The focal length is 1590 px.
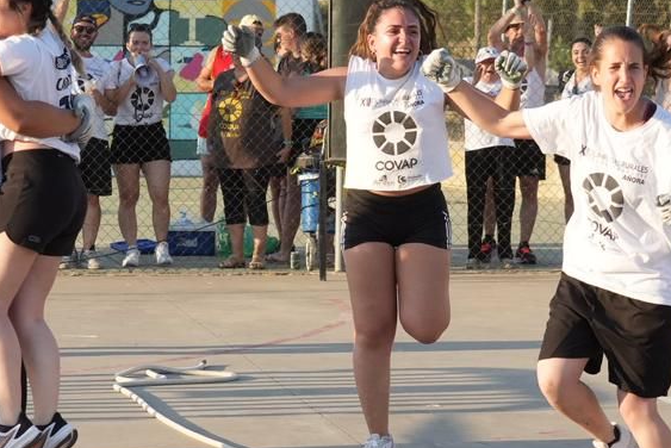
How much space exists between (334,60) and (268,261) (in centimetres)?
203

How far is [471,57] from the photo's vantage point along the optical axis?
1804cm

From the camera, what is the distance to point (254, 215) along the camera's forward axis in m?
11.9

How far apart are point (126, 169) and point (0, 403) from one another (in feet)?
22.4

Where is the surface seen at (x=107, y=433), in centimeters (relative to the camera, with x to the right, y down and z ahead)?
(-96, 89, 682)

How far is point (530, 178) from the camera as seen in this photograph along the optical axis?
12.4 metres

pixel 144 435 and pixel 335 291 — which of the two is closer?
pixel 144 435

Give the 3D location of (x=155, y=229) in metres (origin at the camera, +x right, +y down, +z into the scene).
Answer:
(-1.39, 0.04, 12.37)

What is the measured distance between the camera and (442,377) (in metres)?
8.06

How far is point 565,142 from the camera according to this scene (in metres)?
5.31

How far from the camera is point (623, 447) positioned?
549cm

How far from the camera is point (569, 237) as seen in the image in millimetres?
5406

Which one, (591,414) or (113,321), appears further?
(113,321)

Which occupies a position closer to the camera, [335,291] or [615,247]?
[615,247]

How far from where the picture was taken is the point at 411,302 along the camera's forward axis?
20.1ft

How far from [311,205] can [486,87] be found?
5.20 feet

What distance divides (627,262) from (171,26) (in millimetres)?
17553

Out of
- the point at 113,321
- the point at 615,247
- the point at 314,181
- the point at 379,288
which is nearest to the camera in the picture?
the point at 615,247

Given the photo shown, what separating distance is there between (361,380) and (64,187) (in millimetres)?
1444

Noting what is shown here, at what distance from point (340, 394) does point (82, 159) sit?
488cm

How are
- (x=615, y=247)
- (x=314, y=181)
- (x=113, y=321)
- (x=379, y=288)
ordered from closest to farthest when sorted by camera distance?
(x=615, y=247) → (x=379, y=288) → (x=113, y=321) → (x=314, y=181)

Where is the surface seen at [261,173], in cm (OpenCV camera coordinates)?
(-55, -38, 1184)

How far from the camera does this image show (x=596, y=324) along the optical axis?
516cm
